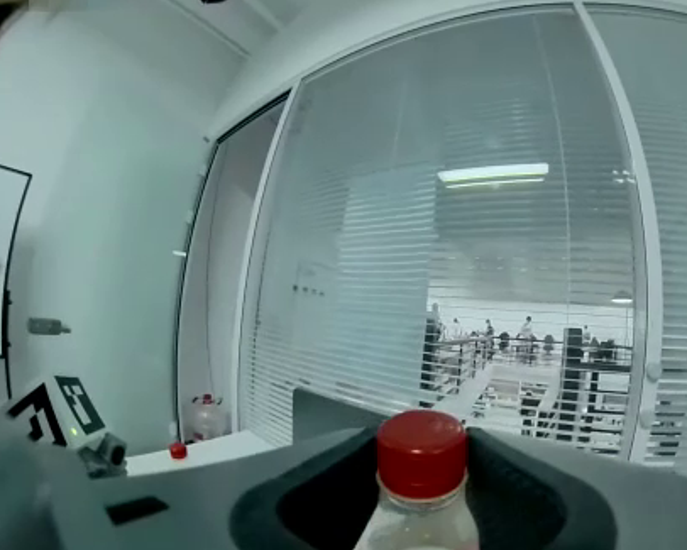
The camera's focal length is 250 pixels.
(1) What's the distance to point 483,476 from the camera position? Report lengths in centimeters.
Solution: 6.5
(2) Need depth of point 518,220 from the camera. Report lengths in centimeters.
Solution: 48.0
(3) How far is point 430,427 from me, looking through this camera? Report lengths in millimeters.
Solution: 88
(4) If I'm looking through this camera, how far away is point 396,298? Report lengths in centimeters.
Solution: 66.0
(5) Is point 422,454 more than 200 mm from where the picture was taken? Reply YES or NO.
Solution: NO
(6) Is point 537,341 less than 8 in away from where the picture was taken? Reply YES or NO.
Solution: NO
